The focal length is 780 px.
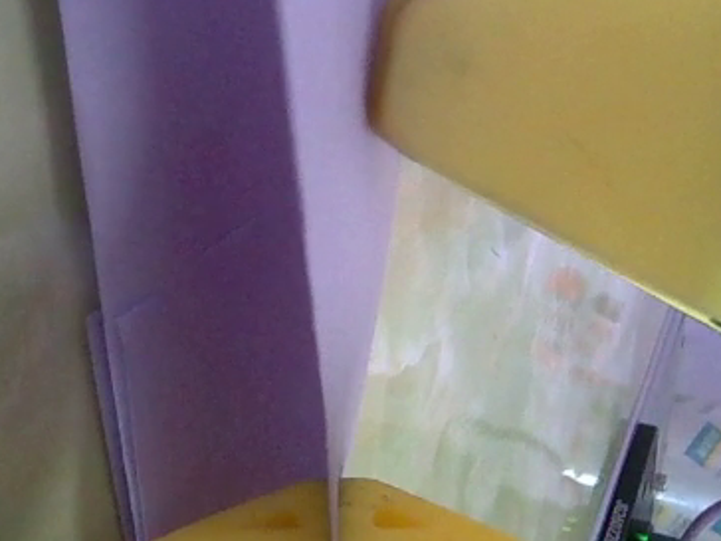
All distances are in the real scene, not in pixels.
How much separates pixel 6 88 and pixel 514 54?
0.042m

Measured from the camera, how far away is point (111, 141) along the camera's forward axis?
66mm

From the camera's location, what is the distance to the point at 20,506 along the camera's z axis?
6.7cm

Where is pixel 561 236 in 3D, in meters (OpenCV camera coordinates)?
(0.018, -0.003, 0.070)

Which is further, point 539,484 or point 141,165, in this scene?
point 539,484

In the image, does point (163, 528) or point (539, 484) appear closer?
point (163, 528)

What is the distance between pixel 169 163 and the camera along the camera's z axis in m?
0.070

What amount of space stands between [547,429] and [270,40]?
200mm

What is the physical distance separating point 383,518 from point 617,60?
0.050 metres

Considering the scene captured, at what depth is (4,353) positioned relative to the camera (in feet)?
0.208

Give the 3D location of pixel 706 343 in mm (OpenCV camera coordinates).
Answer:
(285, 60, 656)

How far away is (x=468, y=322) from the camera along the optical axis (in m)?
0.167

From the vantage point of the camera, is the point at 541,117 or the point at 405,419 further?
the point at 405,419

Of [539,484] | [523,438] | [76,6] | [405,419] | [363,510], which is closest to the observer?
[76,6]

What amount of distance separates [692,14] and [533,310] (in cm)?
15.9

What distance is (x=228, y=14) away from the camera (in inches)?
2.66

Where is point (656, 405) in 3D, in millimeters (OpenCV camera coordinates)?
(191, 86, 515)

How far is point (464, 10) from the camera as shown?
0.067 m

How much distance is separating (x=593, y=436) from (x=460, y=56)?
286 mm

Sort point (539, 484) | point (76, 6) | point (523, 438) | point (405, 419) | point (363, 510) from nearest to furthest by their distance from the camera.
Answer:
point (76, 6)
point (363, 510)
point (405, 419)
point (523, 438)
point (539, 484)

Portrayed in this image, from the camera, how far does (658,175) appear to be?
64 millimetres

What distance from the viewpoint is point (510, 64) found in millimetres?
66
